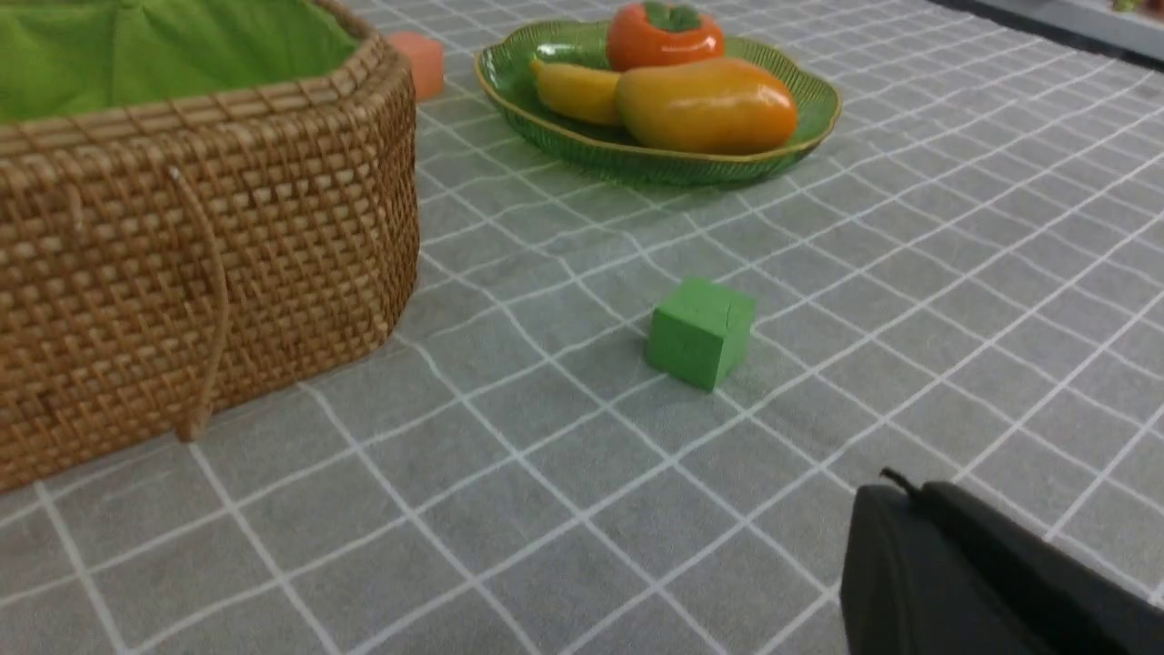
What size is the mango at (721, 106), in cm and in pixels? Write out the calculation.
Physical size: about 11.7 cm
Opposite edges: (617, 106), (795, 106)
Size in the image = 795 - 617 = 178 px
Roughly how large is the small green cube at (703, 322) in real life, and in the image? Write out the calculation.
Physical size: about 5.0 cm
Opposite edges: (681, 380), (718, 285)
Size in the image = sqrt((718 - 681)^2 + (380 - 285)^2) = 102 px
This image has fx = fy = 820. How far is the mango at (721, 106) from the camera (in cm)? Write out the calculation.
Depth = focal length * physical size / size in the image = 820 * 11.7 / 178 = 53.9 cm
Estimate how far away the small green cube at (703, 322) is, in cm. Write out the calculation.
Depth = focal length * physical size / size in the image = 820 * 5.0 / 102 = 40.2 cm
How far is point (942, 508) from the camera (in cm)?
10.6
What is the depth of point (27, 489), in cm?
29.1
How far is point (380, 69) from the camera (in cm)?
32.2
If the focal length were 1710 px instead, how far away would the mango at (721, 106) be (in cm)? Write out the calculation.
Depth = focal length * physical size / size in the image = 1710 * 11.7 / 178 = 112.4 cm
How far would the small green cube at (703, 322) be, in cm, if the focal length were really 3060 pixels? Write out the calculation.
Depth = focal length * physical size / size in the image = 3060 * 5.0 / 102 = 150.0 cm
